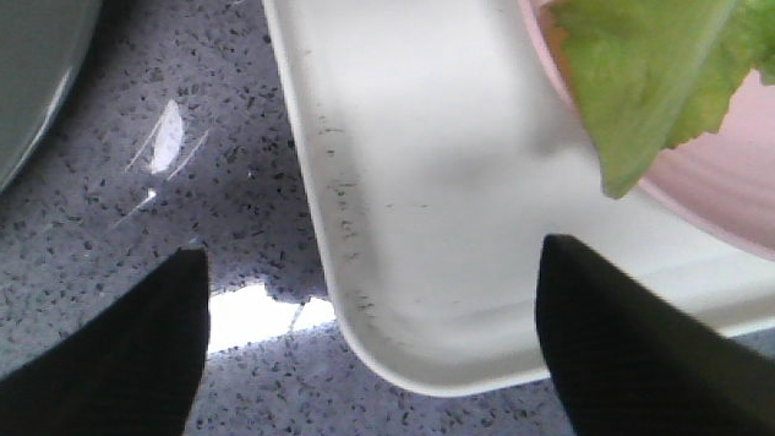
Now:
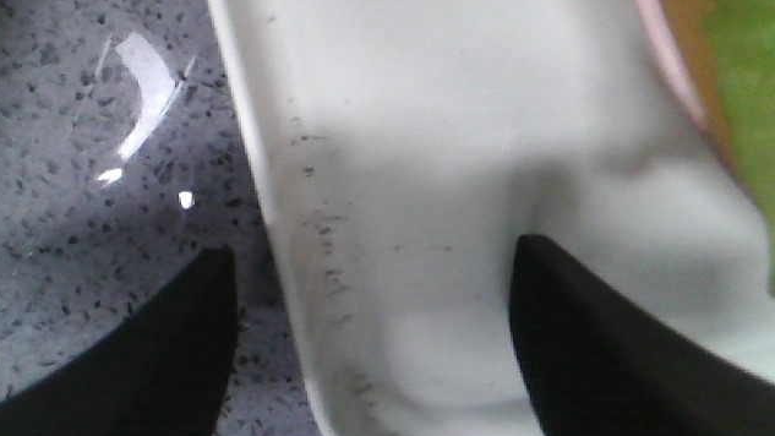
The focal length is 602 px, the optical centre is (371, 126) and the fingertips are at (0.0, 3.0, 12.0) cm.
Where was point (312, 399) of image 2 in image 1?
[336, 311]
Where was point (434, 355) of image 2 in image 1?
[415, 282]
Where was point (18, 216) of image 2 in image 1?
[127, 186]
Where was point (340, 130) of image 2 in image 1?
[351, 126]
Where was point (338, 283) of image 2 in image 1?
[349, 230]
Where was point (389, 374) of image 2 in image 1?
[384, 295]
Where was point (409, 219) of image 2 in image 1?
[398, 186]
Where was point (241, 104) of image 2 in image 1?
[290, 104]
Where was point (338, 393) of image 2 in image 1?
[350, 308]
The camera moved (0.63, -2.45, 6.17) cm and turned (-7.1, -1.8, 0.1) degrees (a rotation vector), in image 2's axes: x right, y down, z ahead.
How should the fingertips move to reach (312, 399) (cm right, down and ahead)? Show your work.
Same point in image 1: (336, 311)
Lens distortion: small
With the camera's turn undone = (336, 311) rotated by (7.1, 1.8, -0.1) degrees = (356, 232)
Parallax in y = 232 - 399 = -167 px
Pixels from centre = 232 - 126 = 106 px
Depth = (focal length · move down - pixels from centre · move ahead) / parallax = (602 · (-2.45) - 106 · 6.17) / (-167) = (-1474.9 - 654.02) / (-167) = -2128.92 / (-167) = 12.7 cm
Right of the camera = (x - centre x) · depth / focal length = (312 - 371) · 12.7 / 602 = -1.2 cm
Down from the camera = (y - centre y) · depth / focal length = (399 - 126) · 12.7 / 602 = 5.8 cm
Offset = (right, down, depth) - fingertips = (-1.2, 5.8, 12.7) - (0.0, 3.0, 12.0) = (-1.2, 2.8, 0.7) cm
Would the fingertips close on that exact spot? no
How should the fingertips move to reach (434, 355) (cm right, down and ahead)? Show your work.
Same point in image 1: (415, 282)
Lens distortion: small
With the camera's turn undone = (415, 282) rotated by (7.1, 1.8, -0.1) degrees = (433, 205)
Parallax in y = 205 - 355 = -150 px
Pixels from centre = 205 - 126 = 79 px
Depth = (focal length · move down - pixels from centre · move ahead) / parallax = (602 · (-2.45) - 79 · 6.17) / (-150) = (-1474.9 - 487.43) / (-150) = -1962.33 / (-150) = 13.1 cm
Right of the camera = (x - centre x) · depth / focal length = (434 - 371) · 13.1 / 602 = 1.4 cm
Down from the camera = (y - centre y) · depth / focal length = (355 - 126) · 13.1 / 602 = 5.0 cm
Offset = (right, down, depth) - fingertips = (1.4, 5.0, 13.1) - (0.0, 3.0, 12.0) = (1.4, 2.0, 1.1) cm
Would the fingertips close on that exact spot? no
